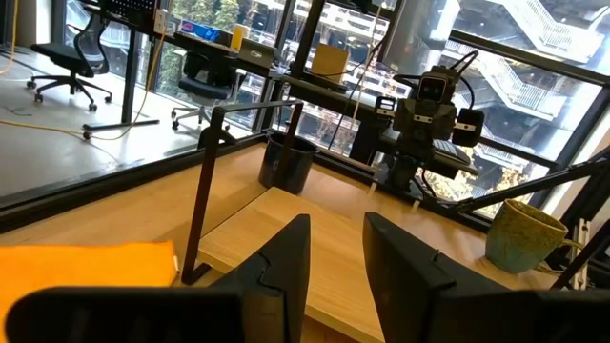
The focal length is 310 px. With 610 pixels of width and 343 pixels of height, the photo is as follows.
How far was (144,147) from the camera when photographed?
2489mm

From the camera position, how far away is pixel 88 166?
6.469 ft

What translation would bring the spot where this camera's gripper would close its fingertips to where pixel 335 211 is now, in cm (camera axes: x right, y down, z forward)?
(4.1, 4.6, 45.2)

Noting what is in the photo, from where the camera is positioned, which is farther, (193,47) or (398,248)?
(193,47)

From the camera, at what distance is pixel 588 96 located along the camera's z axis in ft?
8.59

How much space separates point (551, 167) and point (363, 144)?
2.69 m

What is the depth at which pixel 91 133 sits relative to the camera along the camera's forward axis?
7.721ft

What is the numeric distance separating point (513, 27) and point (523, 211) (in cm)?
270.0

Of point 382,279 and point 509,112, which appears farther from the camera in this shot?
point 509,112

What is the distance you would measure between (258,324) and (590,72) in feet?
11.51

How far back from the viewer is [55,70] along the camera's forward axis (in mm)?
3195

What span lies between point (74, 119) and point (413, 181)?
2822 mm

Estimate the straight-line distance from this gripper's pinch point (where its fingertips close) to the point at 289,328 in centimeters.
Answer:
4.8

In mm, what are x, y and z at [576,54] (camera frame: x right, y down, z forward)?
(2181, -978, 2480)

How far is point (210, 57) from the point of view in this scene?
2156 millimetres

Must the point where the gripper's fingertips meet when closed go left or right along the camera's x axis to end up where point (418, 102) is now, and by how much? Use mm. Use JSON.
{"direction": "right", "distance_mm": 189}

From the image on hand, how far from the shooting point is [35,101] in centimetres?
259.0

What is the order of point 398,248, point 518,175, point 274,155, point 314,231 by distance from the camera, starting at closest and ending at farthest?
point 398,248
point 314,231
point 274,155
point 518,175

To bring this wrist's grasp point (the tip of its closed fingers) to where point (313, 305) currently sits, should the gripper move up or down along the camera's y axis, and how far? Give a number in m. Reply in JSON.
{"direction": "down", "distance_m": 0.096}

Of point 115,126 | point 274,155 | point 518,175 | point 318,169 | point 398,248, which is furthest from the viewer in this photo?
point 518,175

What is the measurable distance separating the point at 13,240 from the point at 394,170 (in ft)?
2.20

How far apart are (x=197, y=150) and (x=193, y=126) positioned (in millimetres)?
3039

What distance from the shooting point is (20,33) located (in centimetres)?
324.4

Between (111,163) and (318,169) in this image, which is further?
(111,163)

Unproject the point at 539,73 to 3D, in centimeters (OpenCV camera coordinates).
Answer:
(203.7, -88.9, 267.5)

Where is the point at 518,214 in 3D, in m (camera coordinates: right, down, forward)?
(0.368, 0.069, 0.533)

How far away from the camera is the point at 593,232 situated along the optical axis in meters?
0.64
